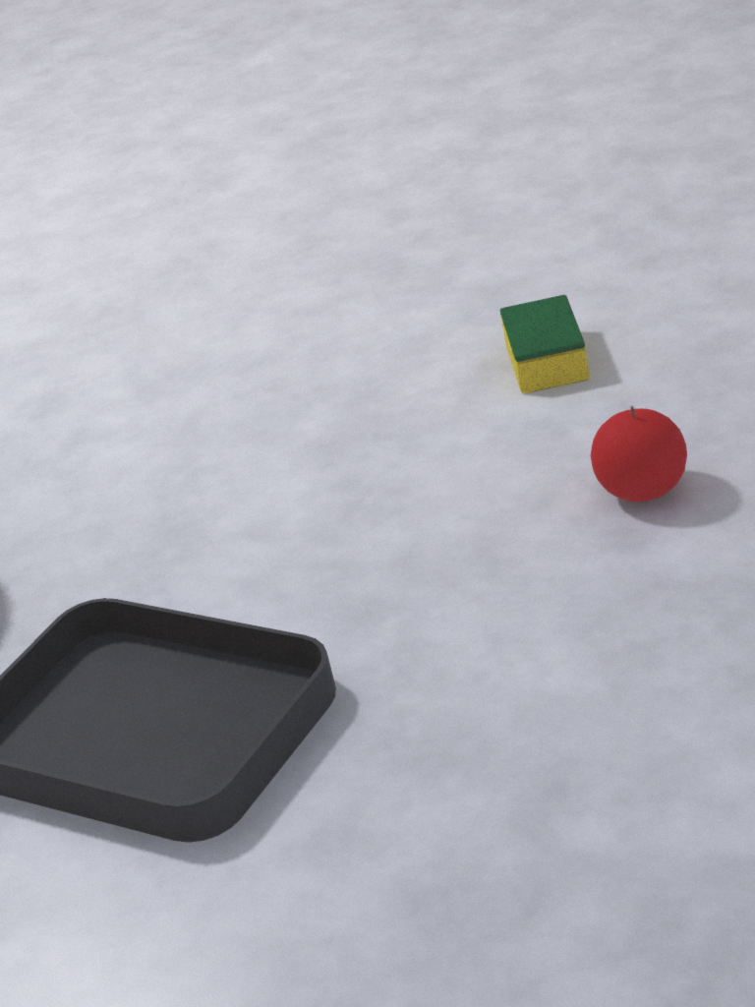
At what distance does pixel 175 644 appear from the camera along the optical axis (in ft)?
5.142

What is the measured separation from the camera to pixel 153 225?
7.345ft

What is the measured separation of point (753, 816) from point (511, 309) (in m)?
0.670

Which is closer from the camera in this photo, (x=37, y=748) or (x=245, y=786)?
(x=245, y=786)

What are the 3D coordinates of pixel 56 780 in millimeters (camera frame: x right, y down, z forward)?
(-223, 192, 1411)

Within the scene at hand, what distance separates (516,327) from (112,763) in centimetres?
58.1

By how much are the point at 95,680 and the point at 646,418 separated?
47.1 centimetres

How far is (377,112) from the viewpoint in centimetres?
238.8

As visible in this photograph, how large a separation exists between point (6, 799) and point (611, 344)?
70.3 cm

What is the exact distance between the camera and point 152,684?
1.529 metres

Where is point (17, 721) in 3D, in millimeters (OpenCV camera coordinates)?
(-270, 163, 1524)

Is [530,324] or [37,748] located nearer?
[37,748]

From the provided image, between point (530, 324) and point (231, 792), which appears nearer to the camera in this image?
point (231, 792)

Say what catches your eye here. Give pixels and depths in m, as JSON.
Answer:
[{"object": "sponge", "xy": [545, 344], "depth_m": 1.773}]

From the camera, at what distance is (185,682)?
1524 millimetres

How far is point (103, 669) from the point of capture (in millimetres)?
1558

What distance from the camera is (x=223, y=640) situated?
1539 mm

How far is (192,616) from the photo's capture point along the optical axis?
1.542m
